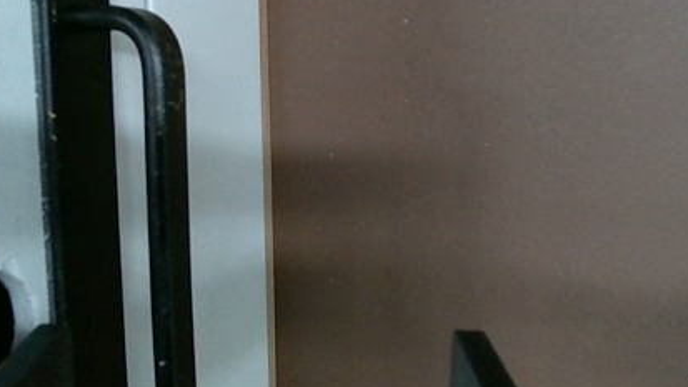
The black U-shaped handle @ x=77, y=19 lies to the gripper's left.
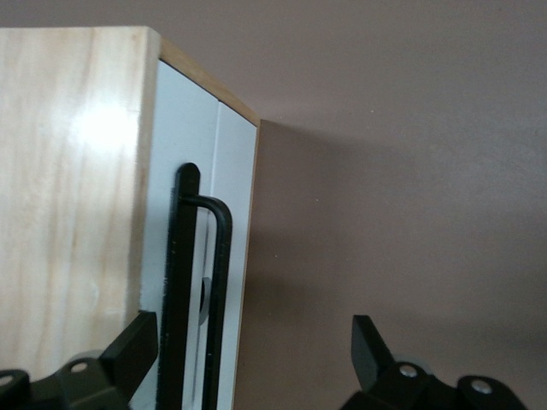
The black U-shaped handle @ x=186, y=201 lies to the gripper's left.
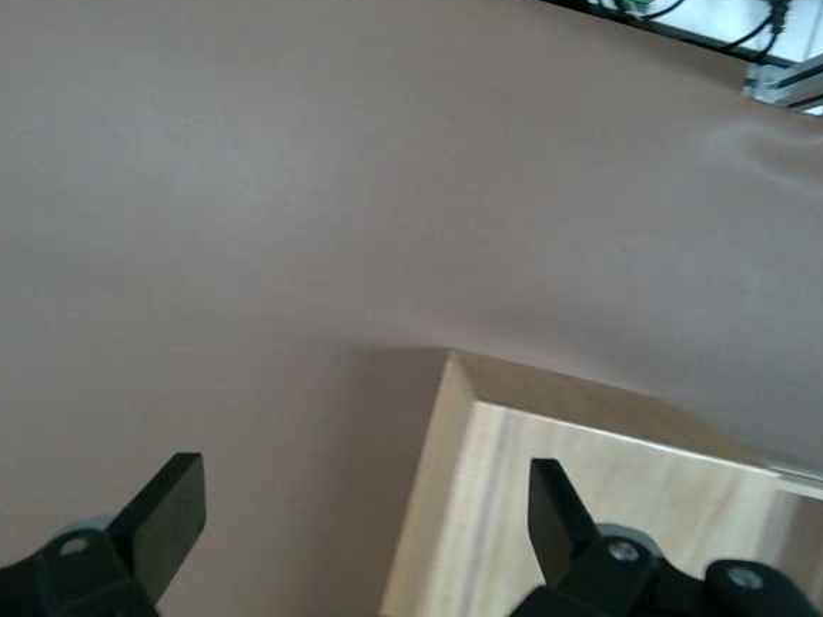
The plain wooden box @ x=649, y=470 lies to the gripper's right.
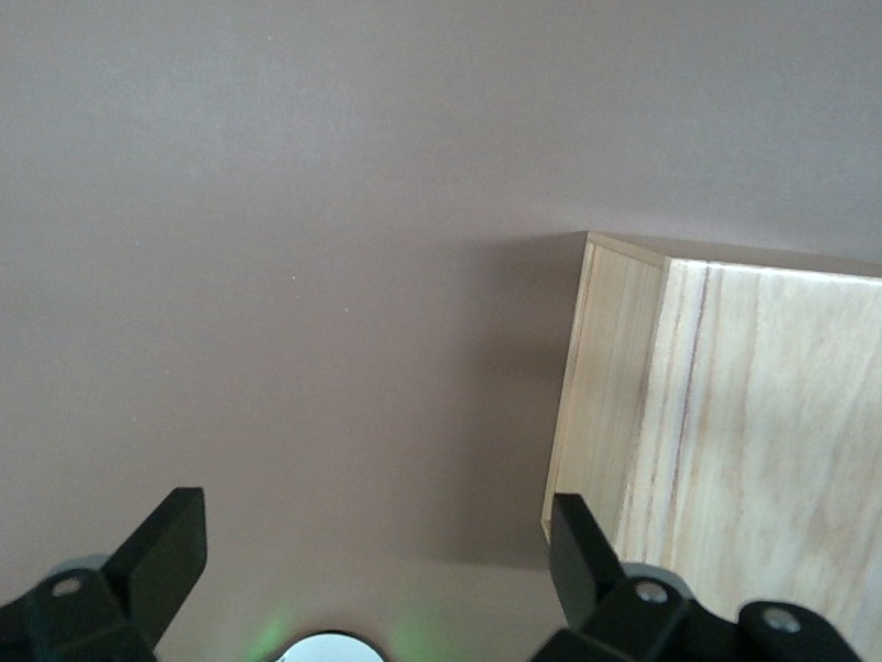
The plain wooden box @ x=726, y=442 lies to the gripper's right.
